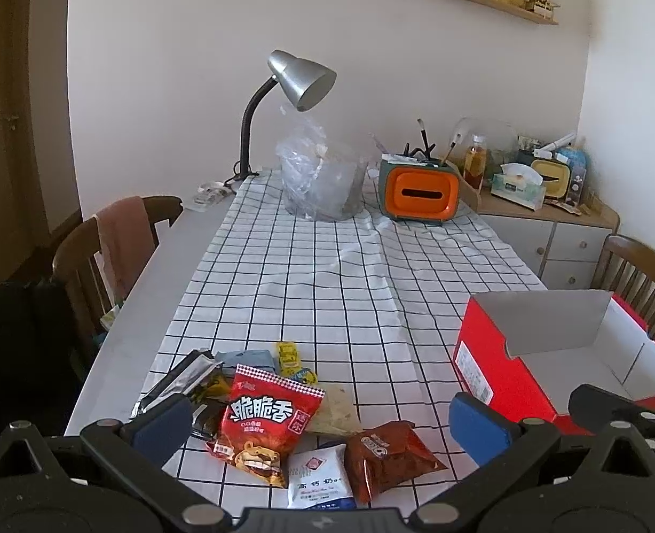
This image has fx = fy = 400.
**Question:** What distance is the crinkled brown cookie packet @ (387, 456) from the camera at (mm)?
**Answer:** Approximately 330 mm.

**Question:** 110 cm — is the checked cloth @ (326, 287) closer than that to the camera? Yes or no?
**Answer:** yes

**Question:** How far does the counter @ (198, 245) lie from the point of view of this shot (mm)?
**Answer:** The counter @ (198, 245) sits about 814 mm away.

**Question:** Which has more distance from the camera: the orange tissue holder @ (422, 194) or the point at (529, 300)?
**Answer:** The orange tissue holder @ (422, 194) is the more distant one.

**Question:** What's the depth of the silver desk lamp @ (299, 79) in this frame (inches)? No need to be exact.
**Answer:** Maybe 36 in.

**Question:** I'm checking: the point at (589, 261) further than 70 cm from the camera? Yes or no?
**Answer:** yes

